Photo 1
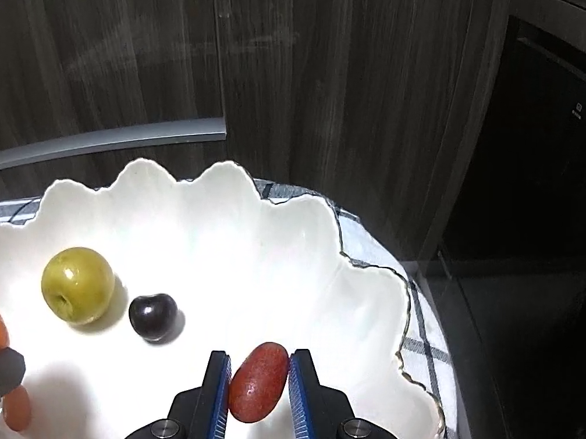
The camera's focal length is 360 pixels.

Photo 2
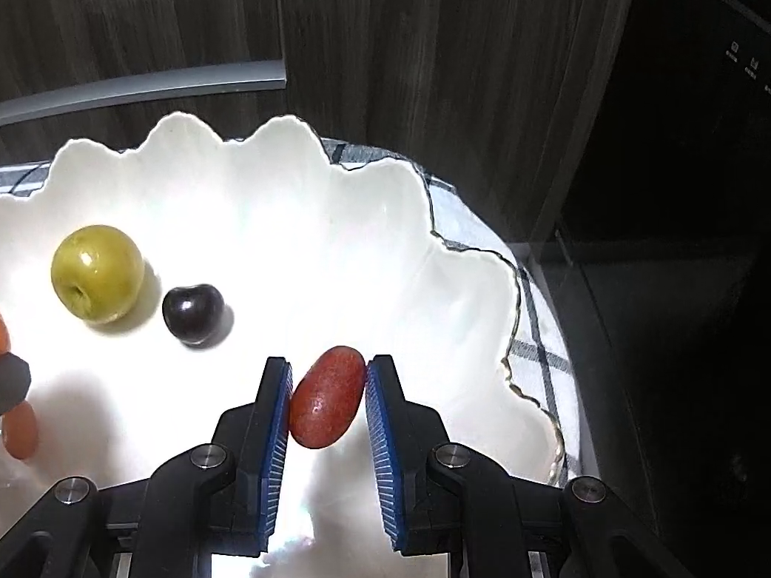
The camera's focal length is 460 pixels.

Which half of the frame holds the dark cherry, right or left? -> left
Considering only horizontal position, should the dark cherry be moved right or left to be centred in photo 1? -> right
